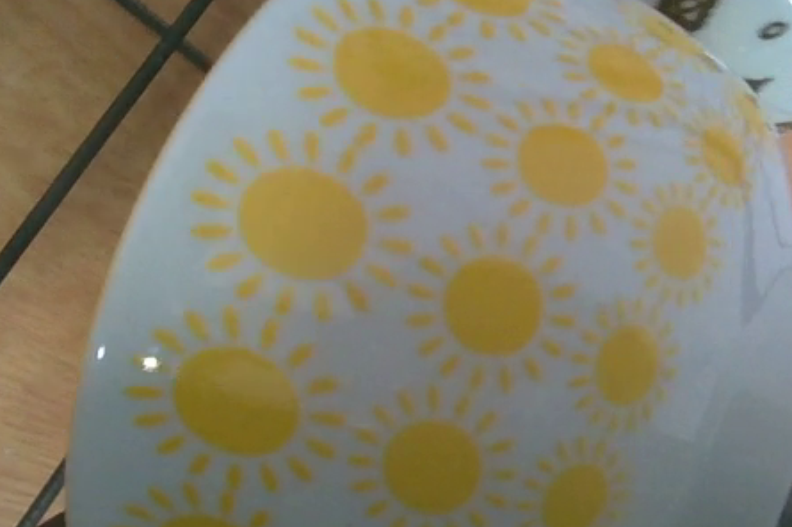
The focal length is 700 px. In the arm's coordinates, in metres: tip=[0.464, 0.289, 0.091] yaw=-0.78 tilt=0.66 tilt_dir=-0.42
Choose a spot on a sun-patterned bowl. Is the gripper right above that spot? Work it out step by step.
Sun-patterned bowl: pixel (474, 316)
Where the gripper would land: (460, 501)
Offset right in the picture ≈ -0.011 m
Offset up in the picture ≈ 0.033 m
Picture right, in the arm's axes = (cos(yaw), sin(yaw)) = (cos(-0.78), sin(-0.78)) = (0.711, -0.703)
Picture up, in the arm's axes = (-sin(yaw), cos(yaw)) = (0.703, 0.711)
Move = offset right × picture right + offset up × picture up = -0.011 × (0.711, -0.703) + 0.033 × (0.703, 0.711) = (0.015, 0.031) m
New position = tip + move = (0.464, 0.289) + (0.015, 0.031) = (0.479, 0.320) m
Length of the move = √(0.015² + 0.031²) = 0.034 m
Lined up (within 0.02 m)? 0.034 ≥ 0.02, so no
